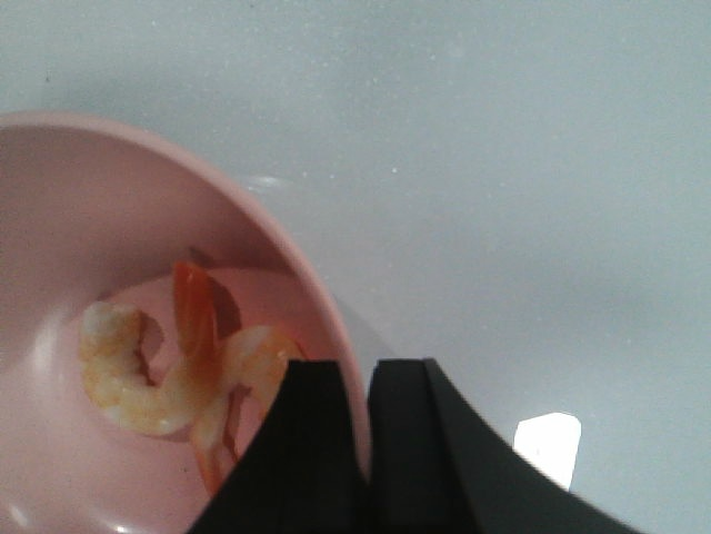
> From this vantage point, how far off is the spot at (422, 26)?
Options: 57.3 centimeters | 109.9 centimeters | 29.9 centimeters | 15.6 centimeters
15.6 centimeters
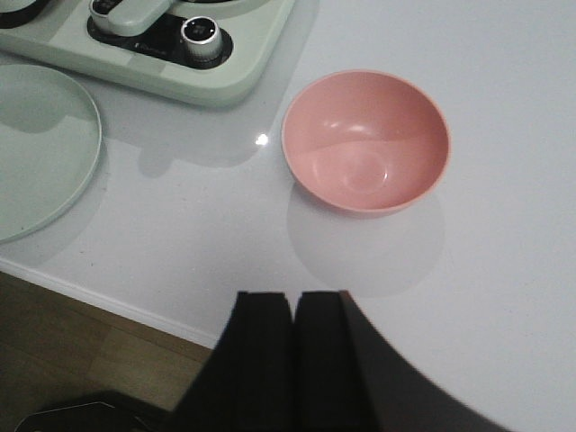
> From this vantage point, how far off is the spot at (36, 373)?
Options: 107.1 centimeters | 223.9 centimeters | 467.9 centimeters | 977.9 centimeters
107.1 centimeters
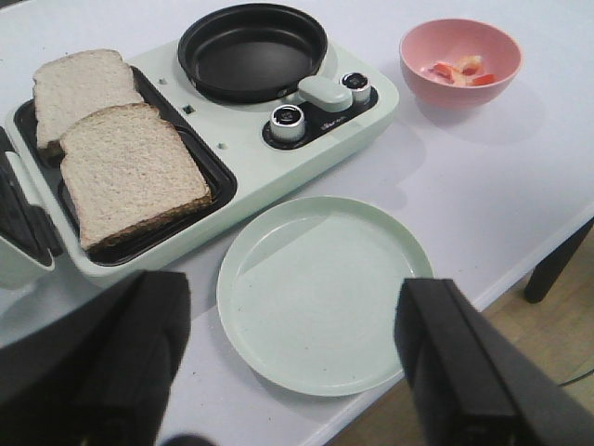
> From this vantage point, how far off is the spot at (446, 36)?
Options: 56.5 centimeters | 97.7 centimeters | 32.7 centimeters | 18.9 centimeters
56.5 centimeters
